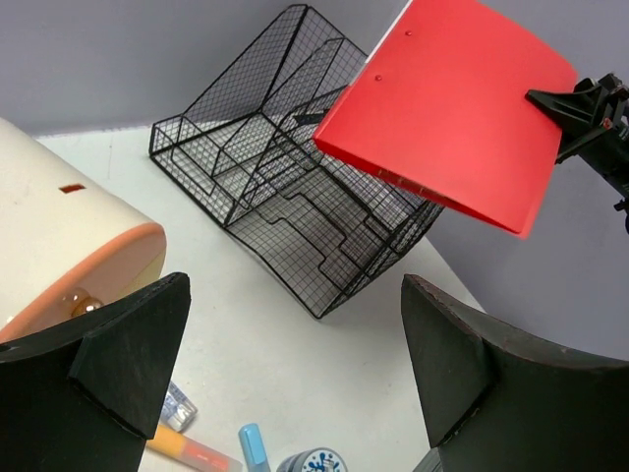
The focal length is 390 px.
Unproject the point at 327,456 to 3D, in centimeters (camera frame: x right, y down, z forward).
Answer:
(2.3, 24.7, 43.6)

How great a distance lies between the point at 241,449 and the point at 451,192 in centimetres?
38.5

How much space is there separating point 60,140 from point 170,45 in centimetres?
22.6

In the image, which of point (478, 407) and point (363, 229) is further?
point (363, 229)

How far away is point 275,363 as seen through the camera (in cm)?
54.7

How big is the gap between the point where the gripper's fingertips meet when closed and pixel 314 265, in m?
0.527

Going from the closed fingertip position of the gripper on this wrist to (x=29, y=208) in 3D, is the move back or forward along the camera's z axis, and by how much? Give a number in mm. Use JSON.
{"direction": "forward", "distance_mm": 110}

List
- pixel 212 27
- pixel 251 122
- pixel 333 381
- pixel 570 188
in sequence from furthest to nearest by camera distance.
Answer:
pixel 251 122 > pixel 570 188 > pixel 212 27 > pixel 333 381

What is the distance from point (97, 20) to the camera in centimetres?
50.6

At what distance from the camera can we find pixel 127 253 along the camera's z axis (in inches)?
11.69

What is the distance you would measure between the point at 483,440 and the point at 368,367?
560 millimetres

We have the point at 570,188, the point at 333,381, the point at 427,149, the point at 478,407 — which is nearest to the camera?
the point at 478,407

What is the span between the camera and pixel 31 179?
0.909 feet

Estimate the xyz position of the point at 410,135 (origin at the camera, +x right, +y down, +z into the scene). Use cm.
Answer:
(10.9, -11.0, 40.5)

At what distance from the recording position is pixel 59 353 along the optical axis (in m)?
0.074

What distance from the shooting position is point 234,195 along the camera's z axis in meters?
0.686

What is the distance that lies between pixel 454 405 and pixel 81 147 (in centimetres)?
66.8

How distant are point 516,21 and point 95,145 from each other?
0.755m

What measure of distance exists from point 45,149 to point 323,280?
1.474 ft

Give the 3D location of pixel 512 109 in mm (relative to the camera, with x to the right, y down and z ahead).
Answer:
(235, -149, 437)

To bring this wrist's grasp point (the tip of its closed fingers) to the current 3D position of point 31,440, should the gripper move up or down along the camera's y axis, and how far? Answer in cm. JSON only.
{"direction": "down", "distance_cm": 1.9}

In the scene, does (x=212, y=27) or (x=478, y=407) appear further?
(x=212, y=27)

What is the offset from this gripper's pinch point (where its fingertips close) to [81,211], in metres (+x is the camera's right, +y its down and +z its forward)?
(-0.159, -0.037, 0.129)

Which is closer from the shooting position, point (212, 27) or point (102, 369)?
point (102, 369)

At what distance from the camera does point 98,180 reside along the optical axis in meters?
0.585

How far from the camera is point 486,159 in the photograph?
404mm

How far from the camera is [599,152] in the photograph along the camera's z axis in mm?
466
